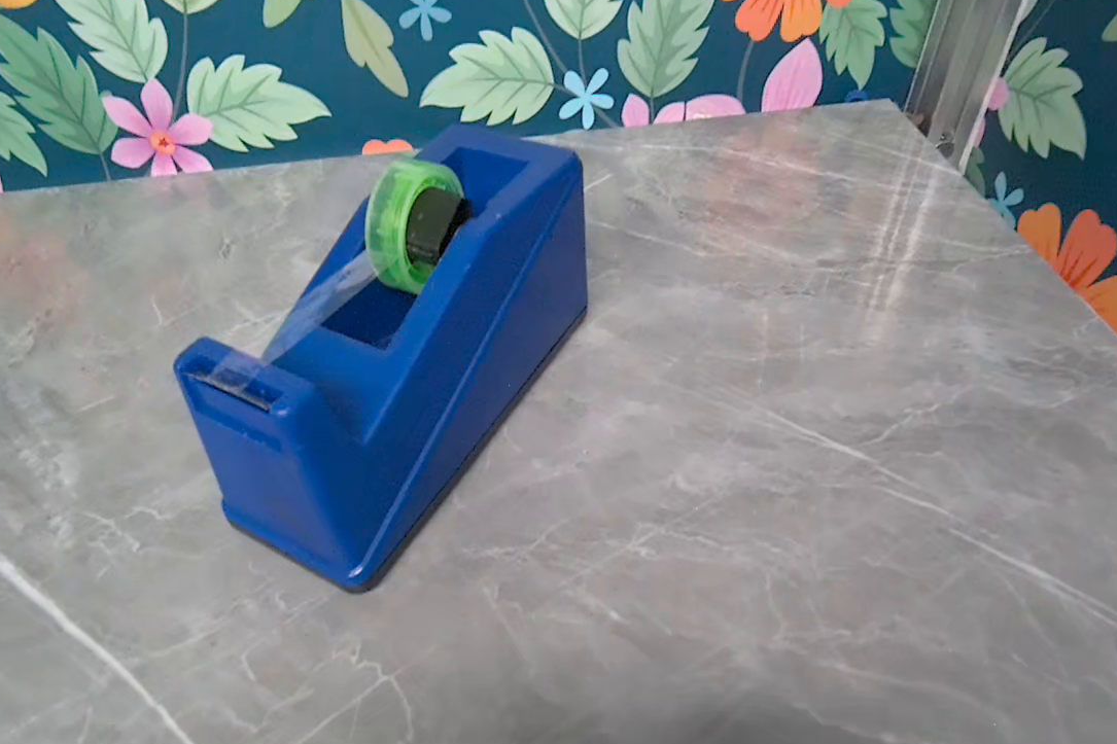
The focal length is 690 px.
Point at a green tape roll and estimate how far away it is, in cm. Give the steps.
Position in the image: (415, 176)
Endpoints: (382, 281), (430, 163)
Apparent size = √((430 − 382)² + (281 − 163)²) = 127 px
Actual size ≈ 3.9 cm
Depth = focal length × actual size ÷ apparent size = 690 × 3.9 ÷ 127 = 21.2 cm
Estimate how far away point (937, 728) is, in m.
0.182
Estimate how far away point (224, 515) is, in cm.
22.4
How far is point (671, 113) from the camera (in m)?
0.408
